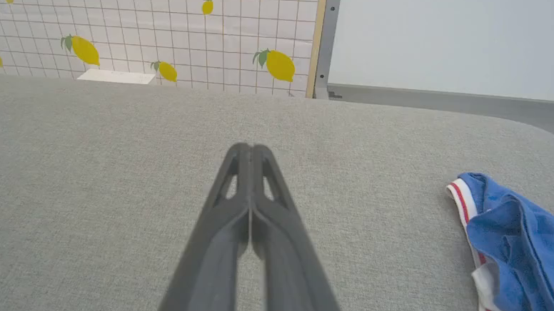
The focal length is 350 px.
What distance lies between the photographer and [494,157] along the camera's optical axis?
405 mm

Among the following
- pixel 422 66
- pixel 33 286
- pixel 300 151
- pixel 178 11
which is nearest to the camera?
pixel 33 286

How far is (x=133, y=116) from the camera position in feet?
1.254

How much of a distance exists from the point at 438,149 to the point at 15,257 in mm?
405

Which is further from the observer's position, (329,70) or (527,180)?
(329,70)

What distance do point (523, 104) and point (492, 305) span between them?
1.171m

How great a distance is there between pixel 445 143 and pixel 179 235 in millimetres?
309

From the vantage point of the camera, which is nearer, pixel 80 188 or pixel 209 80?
pixel 80 188

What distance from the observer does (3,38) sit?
0.898 m

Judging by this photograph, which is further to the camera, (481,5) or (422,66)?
(422,66)

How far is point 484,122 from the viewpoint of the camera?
0.469 metres

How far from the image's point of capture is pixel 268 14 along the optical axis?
0.822 metres

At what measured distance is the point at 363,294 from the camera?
0.255 metres

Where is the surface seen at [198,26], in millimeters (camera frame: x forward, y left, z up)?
(850, 197, 328)

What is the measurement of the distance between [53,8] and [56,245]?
2.834 ft

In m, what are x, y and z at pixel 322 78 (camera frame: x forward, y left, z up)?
(1.032, -0.132, 0.225)

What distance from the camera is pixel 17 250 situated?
242 mm

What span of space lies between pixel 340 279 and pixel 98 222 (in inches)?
7.34

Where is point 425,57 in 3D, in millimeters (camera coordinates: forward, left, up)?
(1048, -429, 287)

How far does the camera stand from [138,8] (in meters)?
0.829

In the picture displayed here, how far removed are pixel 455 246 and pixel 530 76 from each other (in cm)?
101.5

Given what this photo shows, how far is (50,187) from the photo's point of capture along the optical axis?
0.288 m

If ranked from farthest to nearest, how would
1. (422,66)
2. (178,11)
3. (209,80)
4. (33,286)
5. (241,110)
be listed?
1. (422,66)
2. (209,80)
3. (178,11)
4. (241,110)
5. (33,286)
